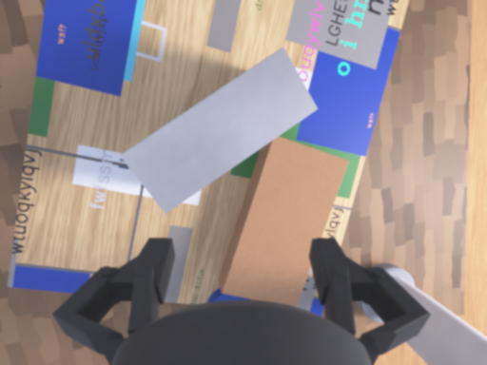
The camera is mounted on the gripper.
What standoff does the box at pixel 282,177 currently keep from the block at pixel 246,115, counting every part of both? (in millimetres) 10 millimetres
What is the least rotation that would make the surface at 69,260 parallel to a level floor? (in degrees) 0°
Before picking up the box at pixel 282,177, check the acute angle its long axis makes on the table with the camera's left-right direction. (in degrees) 72°
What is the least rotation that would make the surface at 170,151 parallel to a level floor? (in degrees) 0°
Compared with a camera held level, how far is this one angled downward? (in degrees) 75°
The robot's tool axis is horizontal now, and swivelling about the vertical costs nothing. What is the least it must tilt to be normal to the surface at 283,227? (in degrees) 90°
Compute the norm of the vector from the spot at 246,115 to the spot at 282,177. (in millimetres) 118 millimetres
